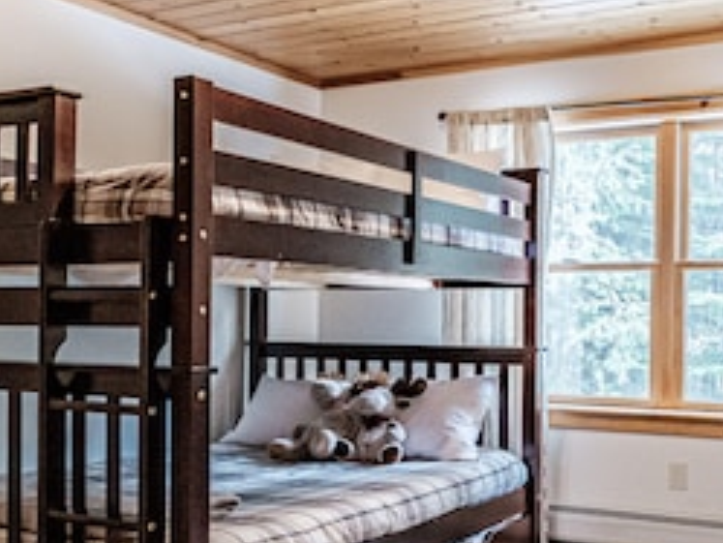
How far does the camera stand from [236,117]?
8.04 ft

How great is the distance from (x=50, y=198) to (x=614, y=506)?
2.77 metres

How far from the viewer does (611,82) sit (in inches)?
171

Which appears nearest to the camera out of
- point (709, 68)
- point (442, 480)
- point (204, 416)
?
point (204, 416)

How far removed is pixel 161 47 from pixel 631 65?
78.3 inches

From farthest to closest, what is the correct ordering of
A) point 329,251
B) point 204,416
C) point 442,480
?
point 442,480
point 329,251
point 204,416

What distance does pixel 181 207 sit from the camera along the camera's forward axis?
7.65 feet

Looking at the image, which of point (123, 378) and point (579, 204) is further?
point (579, 204)

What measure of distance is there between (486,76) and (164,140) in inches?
59.2

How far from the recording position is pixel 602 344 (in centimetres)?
436

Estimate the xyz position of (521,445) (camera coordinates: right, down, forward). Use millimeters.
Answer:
(676, 735, 4131)

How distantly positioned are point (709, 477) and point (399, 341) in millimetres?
1584

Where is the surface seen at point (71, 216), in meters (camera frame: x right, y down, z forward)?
(-0.69, -0.13, 2.52)

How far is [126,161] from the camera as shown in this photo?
161 inches

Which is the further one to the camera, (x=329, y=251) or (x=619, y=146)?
(x=619, y=146)

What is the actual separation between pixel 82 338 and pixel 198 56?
1360 mm

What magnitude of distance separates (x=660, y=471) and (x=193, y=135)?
266 cm

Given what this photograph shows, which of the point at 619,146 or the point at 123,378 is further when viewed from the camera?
the point at 619,146

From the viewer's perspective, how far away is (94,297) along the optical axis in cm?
245

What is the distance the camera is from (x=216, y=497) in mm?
2922

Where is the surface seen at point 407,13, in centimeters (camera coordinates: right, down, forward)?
(19, -102, 401)

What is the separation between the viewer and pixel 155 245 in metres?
2.36

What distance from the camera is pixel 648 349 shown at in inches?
167
